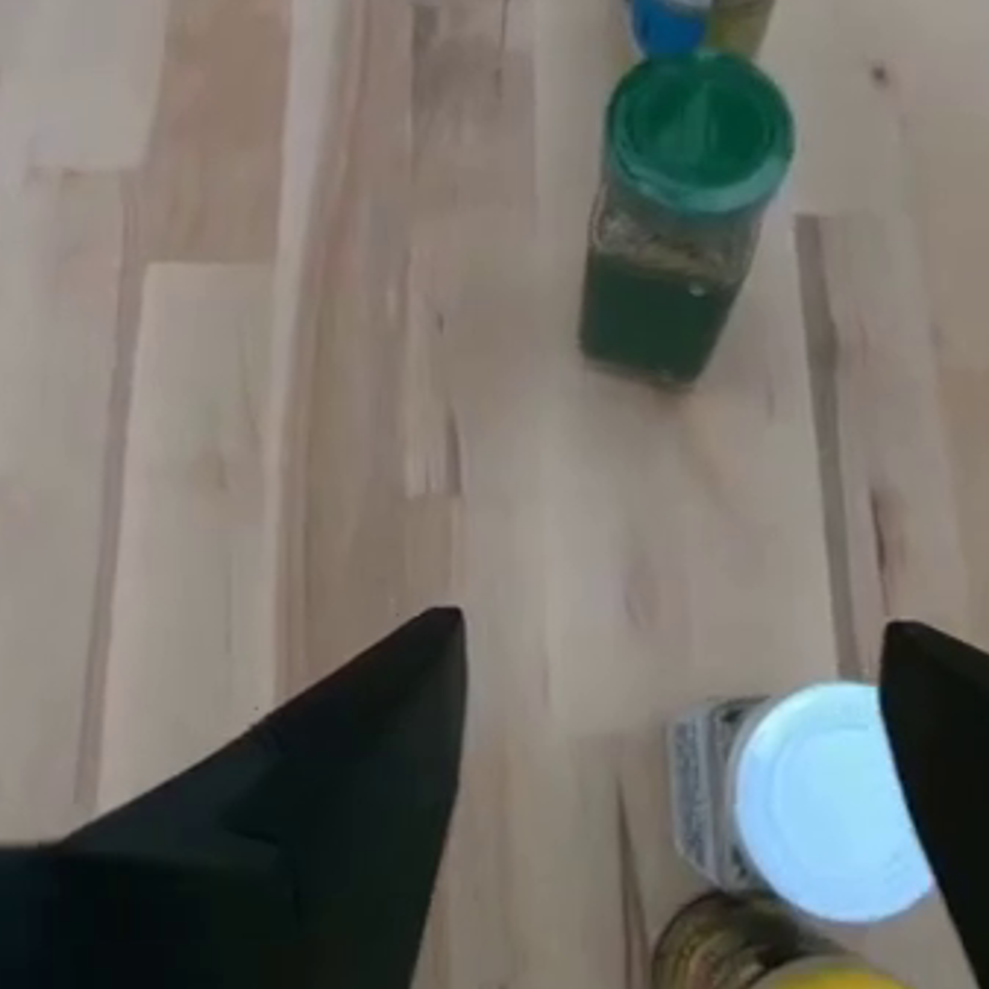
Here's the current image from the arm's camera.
Does a leftward translation of the gripper move it toward the dark-lidded jar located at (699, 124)?
Answer:
No
In terms of horizontal position, does the gripper sit left of the white lid?
Answer:
Yes
If the robot picked up the dark-lidded jar, which way would it have to carry it in the image to reach the white lid, down or up?
Answer:
Down
